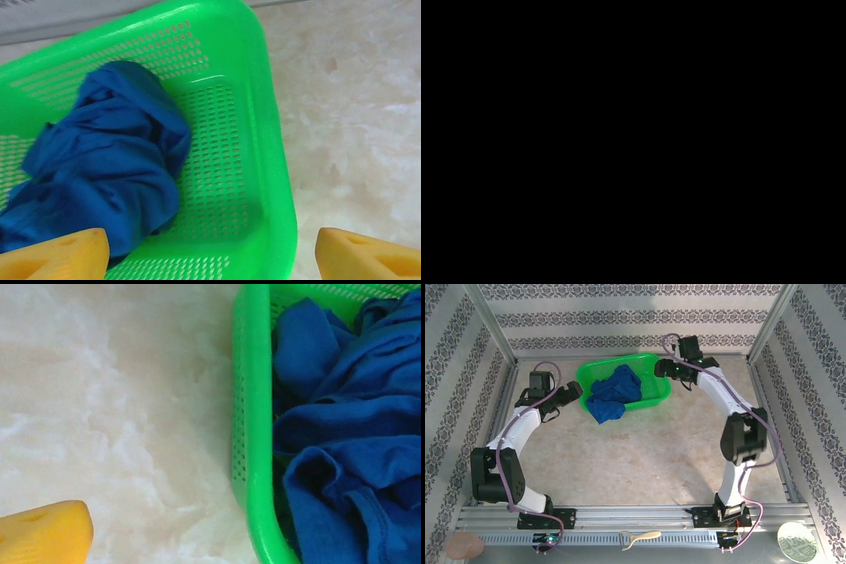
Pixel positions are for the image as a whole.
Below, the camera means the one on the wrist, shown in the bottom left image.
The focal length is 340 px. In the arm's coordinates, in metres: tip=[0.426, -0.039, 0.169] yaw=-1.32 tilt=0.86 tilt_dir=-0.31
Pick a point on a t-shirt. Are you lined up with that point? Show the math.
T-shirt: pixel (372, 421)
Spot straight below the gripper: (134, 497)
Gap right in the picture ≈ 0.130 m
Gap up in the picture ≈ 0.050 m
Picture right, in the arm's axes = (cos(yaw), sin(yaw)) = (cos(-1.32), sin(-1.32)) = (0.248, -0.969)
Picture up, in the arm's axes = (-sin(yaw), cos(yaw)) = (0.969, 0.248)
Move = gap right · picture right + gap up · picture up = 0.130 · (0.248, -0.969) + 0.050 · (0.969, 0.248) = (0.081, -0.114) m
New position = tip + move = (0.426, -0.039) + (0.081, -0.114) = (0.507, -0.153) m
Distance to move = √(0.081² + (-0.114)²) = 0.140 m
Lined up (within 0.02 m)? 0.140 ≥ 0.02, so no
